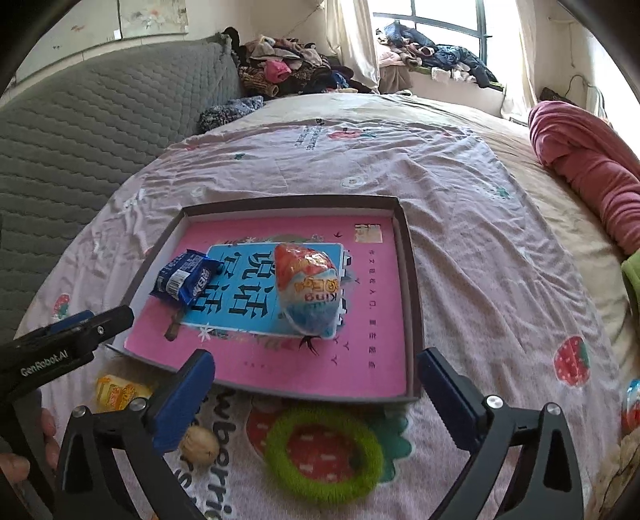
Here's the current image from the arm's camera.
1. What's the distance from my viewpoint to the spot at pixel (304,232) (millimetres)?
290 mm
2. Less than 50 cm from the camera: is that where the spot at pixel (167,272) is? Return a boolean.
True
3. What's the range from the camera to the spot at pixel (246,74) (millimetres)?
1131 mm
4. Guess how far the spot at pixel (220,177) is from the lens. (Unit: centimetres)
41.0 cm
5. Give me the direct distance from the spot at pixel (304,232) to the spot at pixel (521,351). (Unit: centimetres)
27.0 cm
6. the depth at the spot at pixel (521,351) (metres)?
0.161 m
